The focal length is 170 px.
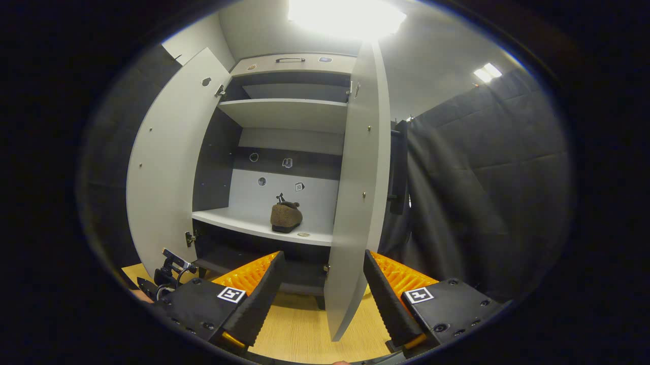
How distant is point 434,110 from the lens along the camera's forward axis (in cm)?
93.9

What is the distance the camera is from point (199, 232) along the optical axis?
16.94 inches

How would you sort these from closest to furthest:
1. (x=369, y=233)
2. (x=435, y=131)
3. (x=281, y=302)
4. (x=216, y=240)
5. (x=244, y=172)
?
1. (x=369, y=233)
2. (x=281, y=302)
3. (x=216, y=240)
4. (x=244, y=172)
5. (x=435, y=131)

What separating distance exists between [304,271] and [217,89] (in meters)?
0.821

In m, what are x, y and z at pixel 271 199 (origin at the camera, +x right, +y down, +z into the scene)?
(-0.242, 0.071, 0.702)

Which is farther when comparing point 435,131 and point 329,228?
point 435,131

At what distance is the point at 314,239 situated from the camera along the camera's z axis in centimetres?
42.7

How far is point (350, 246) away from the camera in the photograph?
0.228 metres

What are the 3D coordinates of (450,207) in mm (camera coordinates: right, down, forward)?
(759, 144, 765)

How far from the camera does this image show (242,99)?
0.585 meters

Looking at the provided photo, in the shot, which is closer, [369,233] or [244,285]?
[244,285]

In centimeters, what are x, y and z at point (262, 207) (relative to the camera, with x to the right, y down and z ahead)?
(-28.4, 10.8, 69.8)

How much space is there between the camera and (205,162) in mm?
471

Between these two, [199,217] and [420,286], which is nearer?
[420,286]

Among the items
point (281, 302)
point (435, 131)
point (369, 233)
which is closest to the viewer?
point (369, 233)

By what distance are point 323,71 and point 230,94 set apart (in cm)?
38.5

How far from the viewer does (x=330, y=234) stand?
1.626ft

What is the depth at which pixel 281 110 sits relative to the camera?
0.514 metres

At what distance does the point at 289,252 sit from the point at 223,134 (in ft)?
2.087

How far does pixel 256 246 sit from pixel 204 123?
600 mm

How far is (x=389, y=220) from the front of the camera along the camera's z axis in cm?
111.9

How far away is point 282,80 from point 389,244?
1337mm

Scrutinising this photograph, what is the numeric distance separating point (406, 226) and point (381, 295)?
1.236 metres
